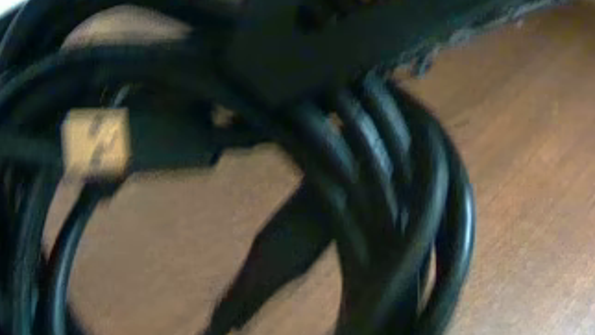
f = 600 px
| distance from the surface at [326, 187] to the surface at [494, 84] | 632 mm |
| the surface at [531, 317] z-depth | 489 mm |
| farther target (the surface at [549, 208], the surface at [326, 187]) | the surface at [549, 208] |
